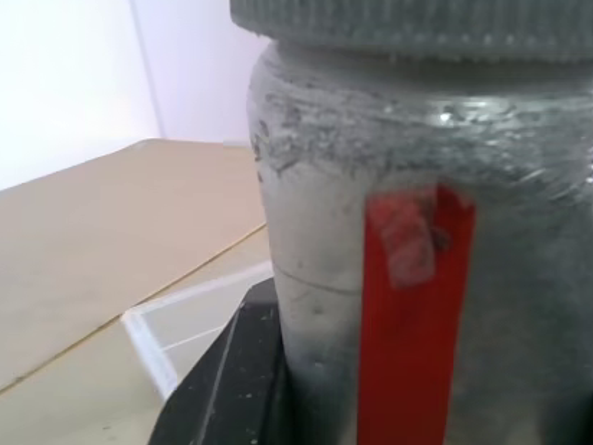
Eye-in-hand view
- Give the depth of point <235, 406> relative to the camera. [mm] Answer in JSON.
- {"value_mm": 62}
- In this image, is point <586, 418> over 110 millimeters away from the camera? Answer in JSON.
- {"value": false}
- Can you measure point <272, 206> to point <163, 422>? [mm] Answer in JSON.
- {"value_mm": 27}
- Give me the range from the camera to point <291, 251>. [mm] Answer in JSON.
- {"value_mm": 61}
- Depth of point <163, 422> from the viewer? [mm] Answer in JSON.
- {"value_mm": 63}
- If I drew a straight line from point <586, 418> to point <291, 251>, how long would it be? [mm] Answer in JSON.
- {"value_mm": 40}
